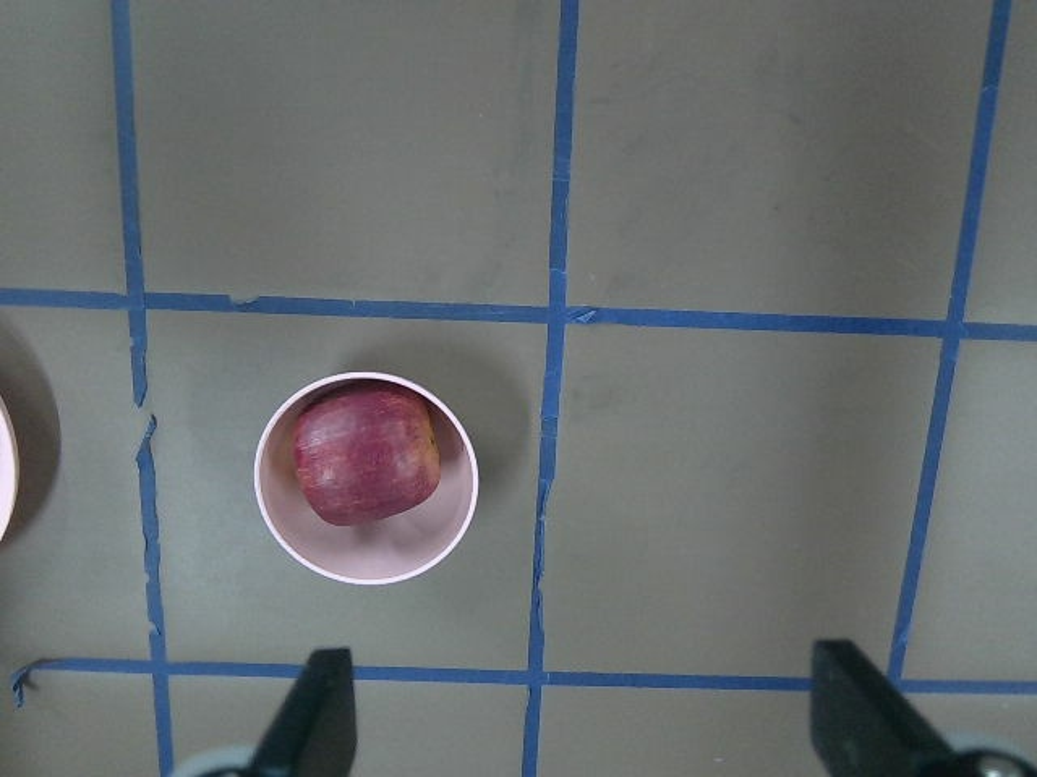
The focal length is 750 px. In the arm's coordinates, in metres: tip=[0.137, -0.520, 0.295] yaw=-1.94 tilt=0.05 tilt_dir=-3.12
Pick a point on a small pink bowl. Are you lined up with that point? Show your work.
Small pink bowl: at (394, 549)
Where the gripper would land: (535, 413)
Offset right in the image ≈ -0.083 m
Offset up in the image ≈ -0.073 m
Image right, in the arm's axes = (cos(yaw), sin(yaw)) = (cos(-1.94), sin(-1.94)) = (-0.361, -0.933)
Image up, in the arm's axes = (-sin(yaw), cos(yaw)) = (0.933, -0.361)
Move = offset right * image right + offset up * image up = -0.083 * (-0.361, -0.933) + (-0.073) * (0.933, -0.361) = (-0.038, 0.104) m
Goal = tip + move = (0.137, -0.520) + (-0.038, 0.104) = (0.099, -0.416) m
Length of the move = sqrt((-0.038)^2 + 0.104^2) = 0.111 m
Lined up (within 0.02 m)? 0.111 >= 0.02, so no
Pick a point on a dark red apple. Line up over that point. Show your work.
Dark red apple: at (365, 441)
Where the gripper would land: (535, 413)
Offset right in the image ≈ -0.090 m
Offset up in the image ≈ 0.000 m
Image right, in the arm's axes = (cos(yaw), sin(yaw)) = (cos(-1.94), sin(-1.94)) = (-0.361, -0.933)
Image up, in the arm's axes = (-sin(yaw), cos(yaw)) = (0.933, -0.361)
Move = offset right * image right + offset up * image up = -0.090 * (-0.361, -0.933) + 0.000 * (0.933, -0.361) = (0.032, 0.084) m
Goal = tip + move = (0.137, -0.520) + (0.032, 0.084) = (0.169, -0.436) m
Length of the move = sqrt(0.032^2 + 0.084^2) = 0.090 m
Lined up already (within 0.02 m)? 0.090 >= 0.02, so no
